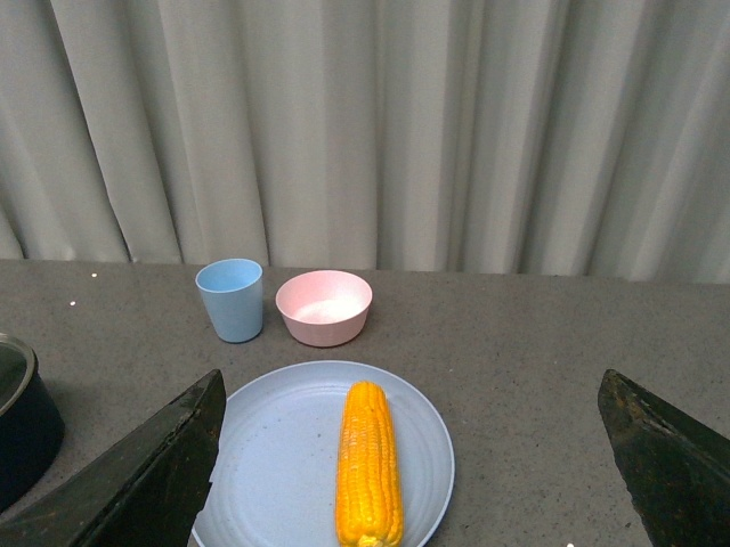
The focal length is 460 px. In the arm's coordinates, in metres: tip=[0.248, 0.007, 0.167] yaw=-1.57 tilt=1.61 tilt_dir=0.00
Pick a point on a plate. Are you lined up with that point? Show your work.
Plate: at (275, 472)
Spot straight below the gripper: below the image
Gap right in the image ≈ -0.094 m
Gap up in the image ≈ 0.191 m
Image right, in the arm's axes = (cos(yaw), sin(yaw)) = (cos(-1.57), sin(-1.57)) = (0.001, -1.000)
Image up, in the arm's axes = (-sin(yaw), cos(yaw)) = (1.000, 0.001)
Move = gap right × image right + gap up × image up = -0.094 × (0.001, -1.000) + 0.191 × (1.000, 0.001) = (0.191, 0.094) m
Target = tip + move = (0.248, 0.007) + (0.191, 0.094) = (0.439, 0.101) m
Length of the move = √(0.191² + 0.094²) = 0.213 m
Lined up (within 0.02 m)? 0.213 ≥ 0.02, so no
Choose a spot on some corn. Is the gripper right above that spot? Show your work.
Corn: at (368, 504)
Spot straight below the gripper: below the image
Gap right in the image ≈ -0.012 m
Gap up in the image ≈ 0.131 m
Image right, in the arm's axes = (cos(yaw), sin(yaw)) = (cos(-1.57), sin(-1.57)) = (0.001, -1.000)
Image up, in the arm's axes = (-sin(yaw), cos(yaw)) = (1.000, 0.001)
Move = gap right × image right + gap up × image up = -0.012 × (0.001, -1.000) + 0.131 × (1.000, 0.001) = (0.131, 0.012) m
Target = tip + move = (0.248, 0.007) + (0.131, 0.012) = (0.379, 0.019) m
Length of the move = √(0.131² + 0.012²) = 0.132 m
Lined up (within 0.02 m)? 0.132 ≥ 0.02, so no
